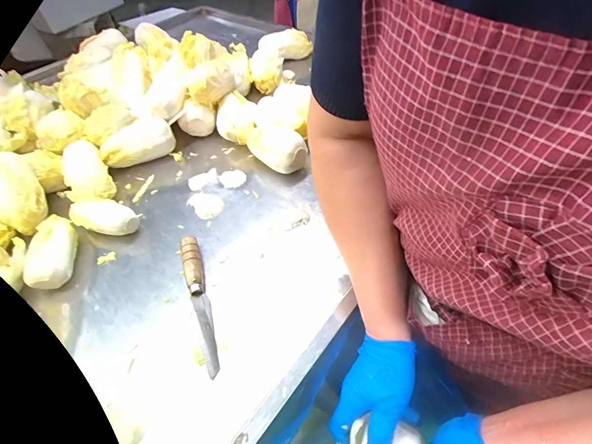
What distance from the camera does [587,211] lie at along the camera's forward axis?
0.145m

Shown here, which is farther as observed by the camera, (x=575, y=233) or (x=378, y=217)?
(x=378, y=217)

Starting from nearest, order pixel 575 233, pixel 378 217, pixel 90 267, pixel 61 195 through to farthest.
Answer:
pixel 575 233 → pixel 378 217 → pixel 90 267 → pixel 61 195

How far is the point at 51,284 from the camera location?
0.456 meters

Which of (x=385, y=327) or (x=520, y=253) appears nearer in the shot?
(x=520, y=253)

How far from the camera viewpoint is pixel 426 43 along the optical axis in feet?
0.535

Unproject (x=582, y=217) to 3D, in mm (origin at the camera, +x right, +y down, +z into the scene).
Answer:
(131, -2, 148)

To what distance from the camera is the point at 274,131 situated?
596 mm

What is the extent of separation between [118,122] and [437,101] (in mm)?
641

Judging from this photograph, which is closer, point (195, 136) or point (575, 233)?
point (575, 233)

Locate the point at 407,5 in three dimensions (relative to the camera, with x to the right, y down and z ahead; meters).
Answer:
(0.058, -0.113, 0.167)

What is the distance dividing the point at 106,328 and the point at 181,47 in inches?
22.11

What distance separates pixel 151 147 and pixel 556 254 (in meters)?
0.626

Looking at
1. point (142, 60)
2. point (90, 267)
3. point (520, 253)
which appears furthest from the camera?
point (142, 60)

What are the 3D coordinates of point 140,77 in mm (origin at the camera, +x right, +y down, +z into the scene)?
(-354, -330, 734)

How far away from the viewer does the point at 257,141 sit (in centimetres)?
59.3

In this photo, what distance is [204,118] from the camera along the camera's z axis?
649mm

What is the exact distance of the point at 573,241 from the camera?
0.510ft

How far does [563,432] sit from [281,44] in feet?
2.900

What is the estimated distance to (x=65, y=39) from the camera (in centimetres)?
160.5

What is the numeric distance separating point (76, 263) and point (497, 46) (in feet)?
1.872

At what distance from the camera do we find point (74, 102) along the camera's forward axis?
601mm

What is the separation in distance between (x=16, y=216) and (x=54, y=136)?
159 mm
